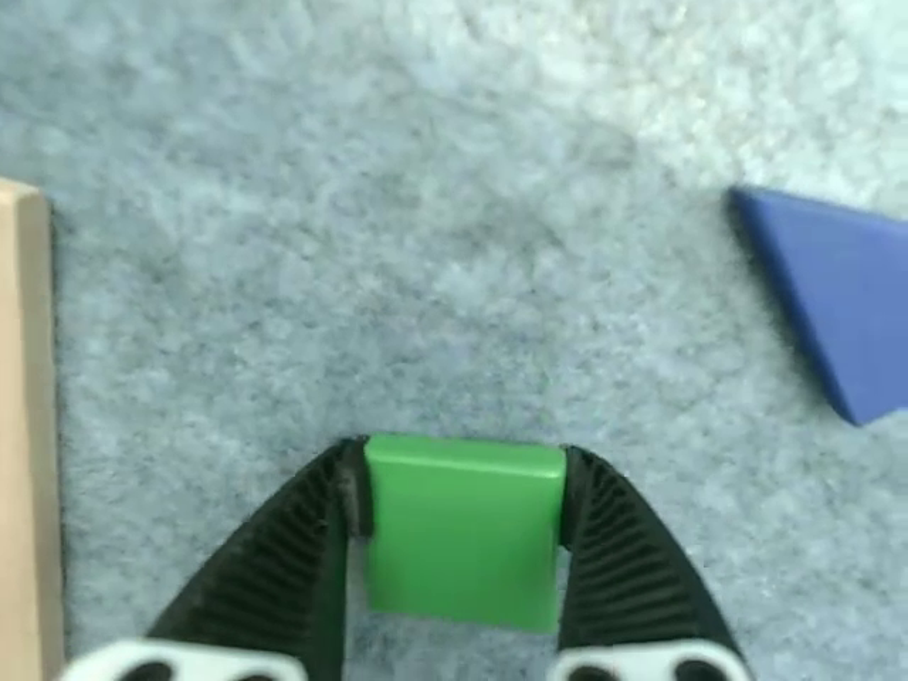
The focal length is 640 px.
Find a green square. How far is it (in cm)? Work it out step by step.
Pixel: (468, 510)
Edges: (374, 528), (556, 538)
Size in pixels = sqrt((556 - 374)^2 + (538 - 528)^2) = 182 px
Actual size: about 3.2 cm
Distance from the camera = focal length * actual size / size in pixels = 640 * 3.2 / 182 = 11.3 cm
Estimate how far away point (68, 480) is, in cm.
12.3
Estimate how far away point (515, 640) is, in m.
0.137
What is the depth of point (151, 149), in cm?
10.1
